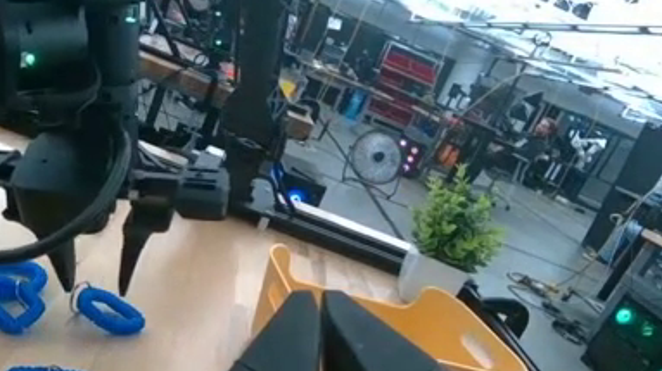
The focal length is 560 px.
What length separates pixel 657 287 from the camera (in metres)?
3.448

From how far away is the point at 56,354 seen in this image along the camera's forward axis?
35.1 cm

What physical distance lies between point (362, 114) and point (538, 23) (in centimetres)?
154.8

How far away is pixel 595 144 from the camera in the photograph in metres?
4.922

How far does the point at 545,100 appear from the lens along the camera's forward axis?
4893mm

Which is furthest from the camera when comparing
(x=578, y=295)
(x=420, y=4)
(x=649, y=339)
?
(x=420, y=4)

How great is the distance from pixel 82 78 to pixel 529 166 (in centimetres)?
496.9

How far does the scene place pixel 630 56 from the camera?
4.862 metres

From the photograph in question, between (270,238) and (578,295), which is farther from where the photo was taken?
(578,295)

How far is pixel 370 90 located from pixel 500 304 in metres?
4.212

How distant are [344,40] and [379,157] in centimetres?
125.0

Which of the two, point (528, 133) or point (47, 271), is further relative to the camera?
point (528, 133)

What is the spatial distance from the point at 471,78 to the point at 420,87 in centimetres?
40.4

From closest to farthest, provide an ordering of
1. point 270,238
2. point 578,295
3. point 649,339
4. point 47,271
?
point 47,271 → point 270,238 → point 649,339 → point 578,295

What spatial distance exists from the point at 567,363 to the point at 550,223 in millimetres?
1454

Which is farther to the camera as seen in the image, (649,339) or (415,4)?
(415,4)

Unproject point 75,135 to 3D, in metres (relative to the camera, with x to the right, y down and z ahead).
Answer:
(-0.155, -0.031, 0.325)

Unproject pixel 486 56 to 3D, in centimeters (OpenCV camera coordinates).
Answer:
(123.4, -103.9, 484.8)

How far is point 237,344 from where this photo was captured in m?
0.462

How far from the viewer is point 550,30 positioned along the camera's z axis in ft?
15.891

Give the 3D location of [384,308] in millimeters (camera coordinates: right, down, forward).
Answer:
(51, 121, 558)

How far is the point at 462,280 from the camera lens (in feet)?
2.335

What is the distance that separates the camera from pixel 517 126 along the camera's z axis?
16.080 ft
